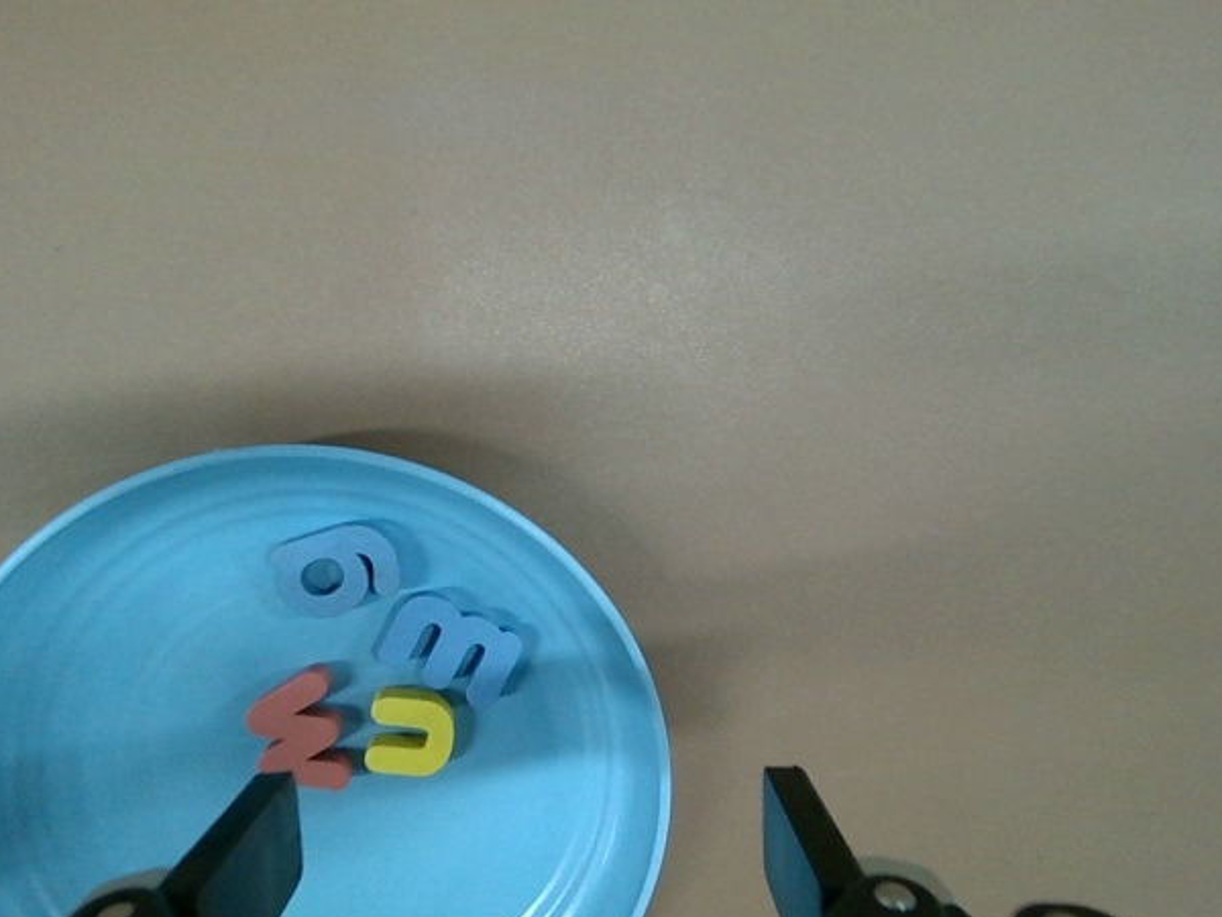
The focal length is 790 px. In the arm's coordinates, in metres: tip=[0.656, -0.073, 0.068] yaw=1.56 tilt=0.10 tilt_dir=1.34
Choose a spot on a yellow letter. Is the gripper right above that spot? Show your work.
Yellow letter: pixel (418, 732)
Going straight down, the gripper lands at: (522, 667)
Offset right in the picture: about -0.031 m
Offset up in the picture: about -0.019 m
Picture right, in the arm's axes = (cos(yaw), sin(yaw)) = (cos(1.56), sin(1.56)) = (0.011, 1.000)
Picture up, in the arm's axes = (-sin(yaw), cos(yaw)) = (-1.000, 0.011)
Move = offset right * picture right + offset up * picture up = -0.031 * (0.011, 1.000) + (-0.019) * (-1.000, 0.011) = (0.019, -0.031) m
New position = tip + move = (0.656, -0.073) + (0.019, -0.031) = (0.675, -0.104) m
Length of the move = sqrt(0.019^2 + (-0.031)^2) = 0.036 m
Lined up (within 0.02 m)? 0.036 >= 0.02, so no
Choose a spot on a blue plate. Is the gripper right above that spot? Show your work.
Blue plate: pixel (133, 612)
Going straight down, the gripper lands at: (522, 667)
Offset right in the picture: about -0.106 m
Offset up in the picture: about 0.021 m
Picture right, in the arm's axes = (cos(yaw), sin(yaw)) = (cos(1.56), sin(1.56)) = (0.011, 1.000)
Picture up, in the arm's axes = (-sin(yaw), cos(yaw)) = (-1.000, 0.011)
Move = offset right * picture right + offset up * picture up = -0.106 * (0.011, 1.000) + 0.021 * (-1.000, 0.011) = (-0.022, -0.106) m
New position = tip + move = (0.656, -0.073) + (-0.022, -0.106) = (0.634, -0.179) m
Length of the move = sqrt((-0.022)^2 + (-0.106)^2) = 0.108 m
Lined up (within 0.02 m)? 0.108 >= 0.02, so no
